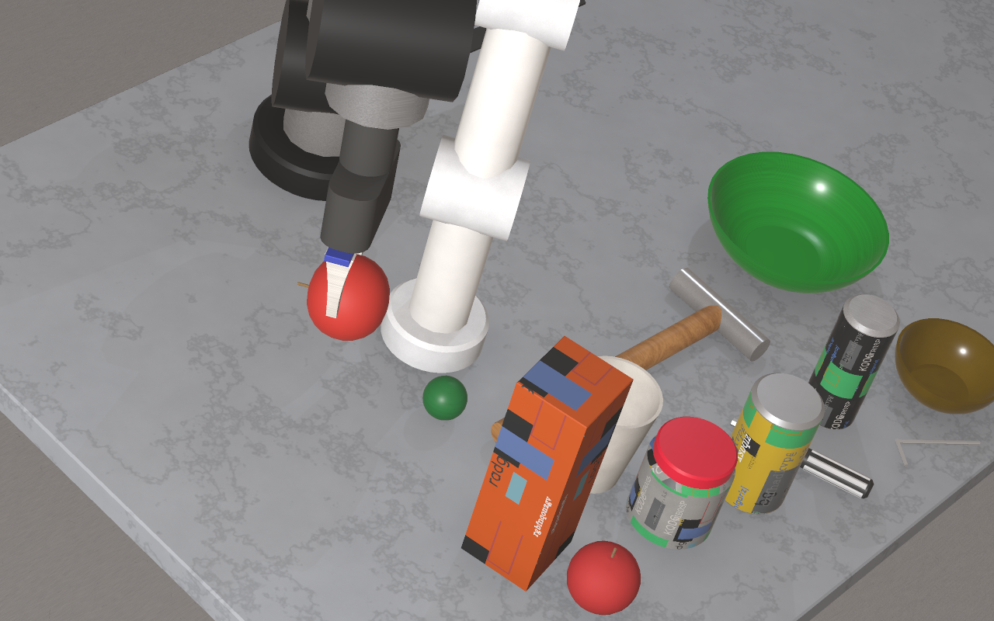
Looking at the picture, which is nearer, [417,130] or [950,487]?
[950,487]

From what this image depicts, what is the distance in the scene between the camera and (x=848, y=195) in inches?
95.33

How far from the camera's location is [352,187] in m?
1.870

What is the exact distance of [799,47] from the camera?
8.700 feet

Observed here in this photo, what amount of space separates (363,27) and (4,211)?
57.2cm

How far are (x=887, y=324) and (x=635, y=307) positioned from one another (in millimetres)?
259

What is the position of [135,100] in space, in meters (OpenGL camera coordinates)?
(-0.351, 0.204, -2.349)

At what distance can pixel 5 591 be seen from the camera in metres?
2.987

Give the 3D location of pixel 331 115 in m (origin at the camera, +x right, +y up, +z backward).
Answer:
(-0.155, 0.183, -2.264)

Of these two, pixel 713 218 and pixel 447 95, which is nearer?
pixel 447 95

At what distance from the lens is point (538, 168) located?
2.412 meters

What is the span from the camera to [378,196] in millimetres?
1867

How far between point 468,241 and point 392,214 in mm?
242

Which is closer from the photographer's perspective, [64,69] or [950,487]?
[950,487]

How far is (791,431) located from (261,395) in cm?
46.2

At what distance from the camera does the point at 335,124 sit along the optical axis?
2273 millimetres

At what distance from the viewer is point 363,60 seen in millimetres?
1780

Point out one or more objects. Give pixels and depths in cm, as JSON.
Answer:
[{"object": "jar", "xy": [682, 483], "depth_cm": 203.6}, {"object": "screwdriver", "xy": [834, 472], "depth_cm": 218.0}]
